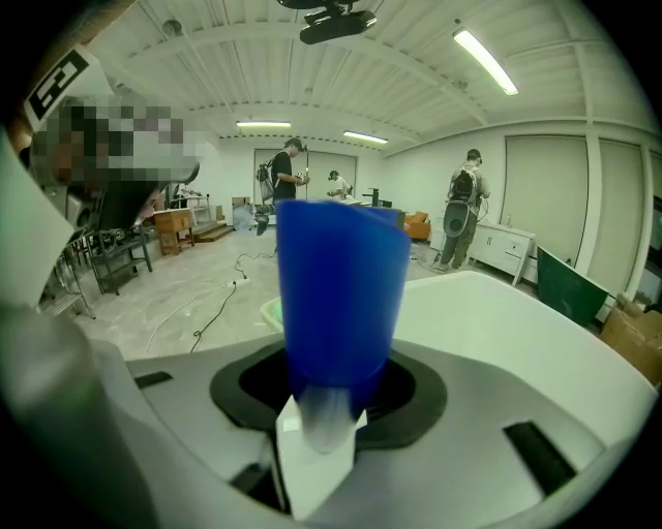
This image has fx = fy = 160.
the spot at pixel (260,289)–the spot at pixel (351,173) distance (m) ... 4.9
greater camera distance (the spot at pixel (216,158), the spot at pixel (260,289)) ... spot at pixel (216,158)
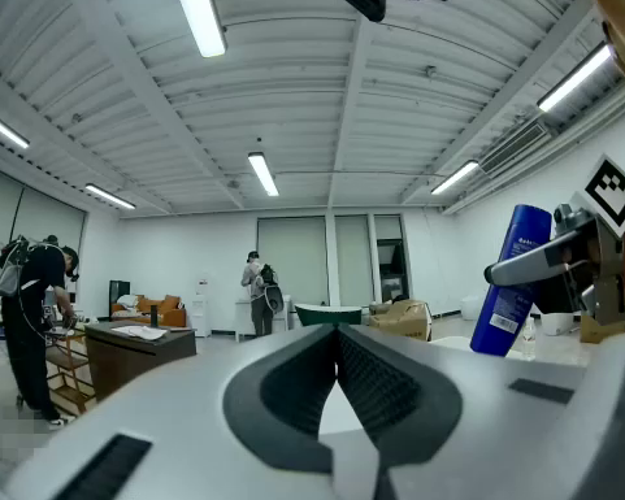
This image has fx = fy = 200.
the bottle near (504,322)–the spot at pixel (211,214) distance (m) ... 4.9
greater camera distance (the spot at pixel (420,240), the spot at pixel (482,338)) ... spot at pixel (420,240)
